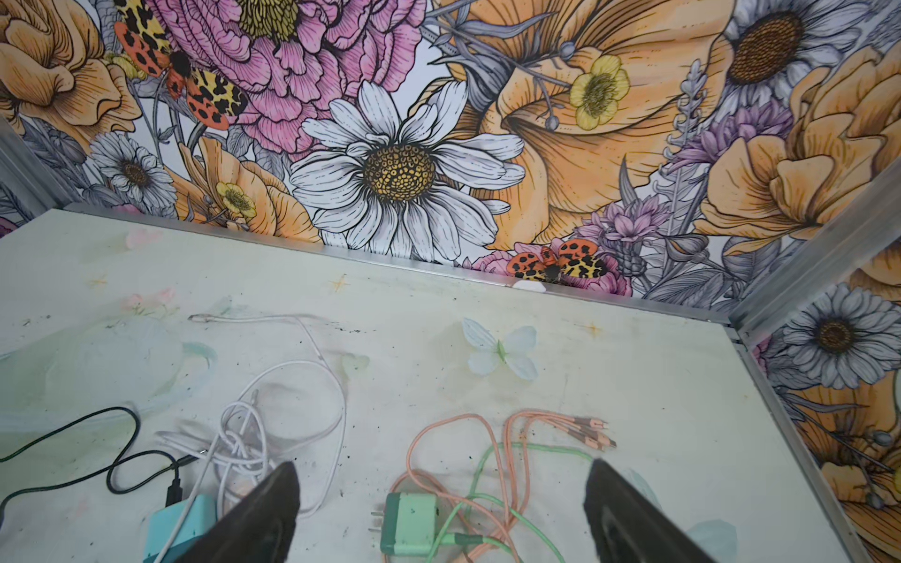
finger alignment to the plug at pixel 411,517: Left: 27 millimetres / down: 186 millimetres
